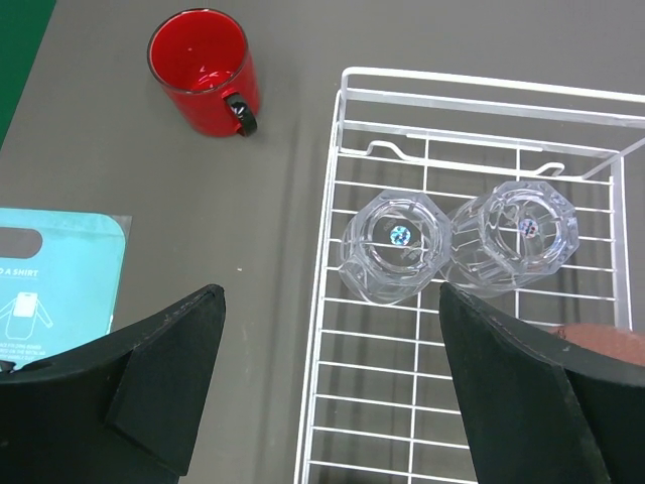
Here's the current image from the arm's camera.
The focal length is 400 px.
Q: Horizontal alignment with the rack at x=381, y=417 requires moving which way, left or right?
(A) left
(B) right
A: (B) right
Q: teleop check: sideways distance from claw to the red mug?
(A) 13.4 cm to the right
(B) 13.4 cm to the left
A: (B) 13.4 cm to the left
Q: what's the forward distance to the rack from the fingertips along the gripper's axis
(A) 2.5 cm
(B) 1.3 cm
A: (A) 2.5 cm
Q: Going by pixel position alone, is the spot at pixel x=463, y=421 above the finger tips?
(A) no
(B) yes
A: (A) no
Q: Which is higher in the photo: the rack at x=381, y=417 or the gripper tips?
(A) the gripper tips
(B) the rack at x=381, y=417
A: (A) the gripper tips
